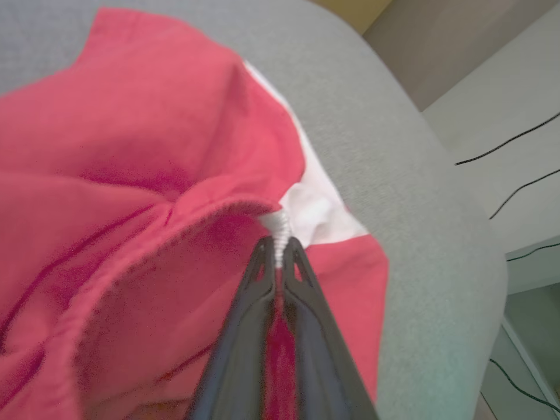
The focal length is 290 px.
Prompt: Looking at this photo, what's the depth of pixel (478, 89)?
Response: The camera is 76.2 cm from pixel (478, 89).

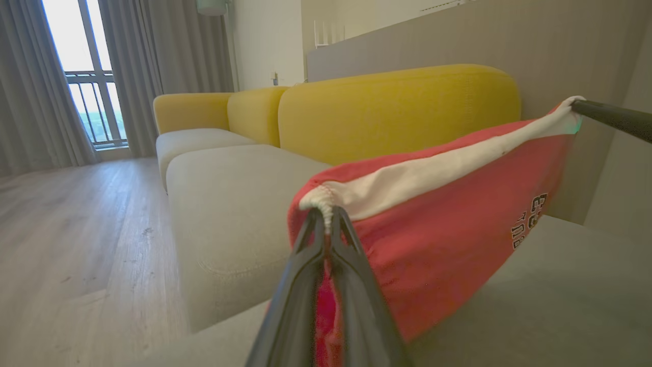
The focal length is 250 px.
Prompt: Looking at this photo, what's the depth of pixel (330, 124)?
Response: The camera is 102.5 cm from pixel (330, 124).

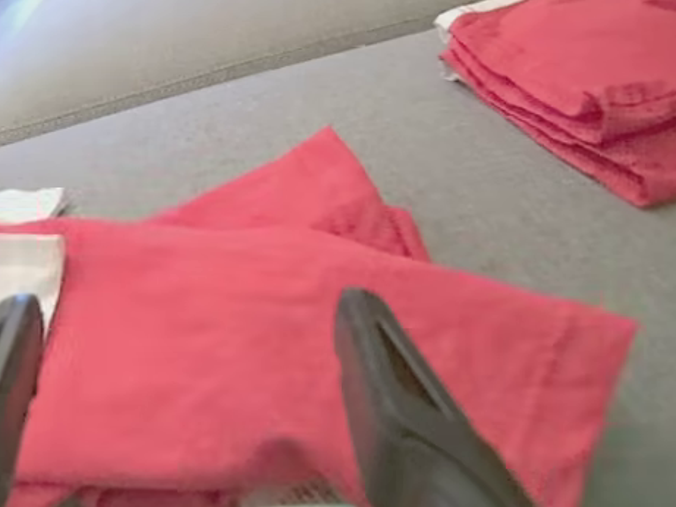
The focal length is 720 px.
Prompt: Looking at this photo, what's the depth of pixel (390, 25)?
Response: The camera is 66.3 cm from pixel (390, 25).

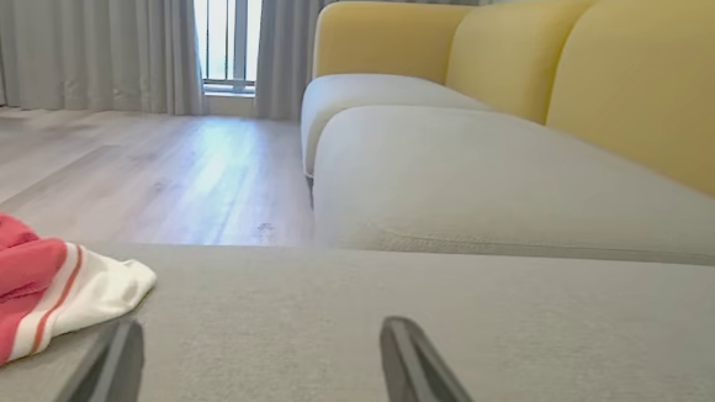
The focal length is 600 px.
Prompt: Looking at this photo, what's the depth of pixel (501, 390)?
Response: The camera is 31.4 cm from pixel (501, 390).

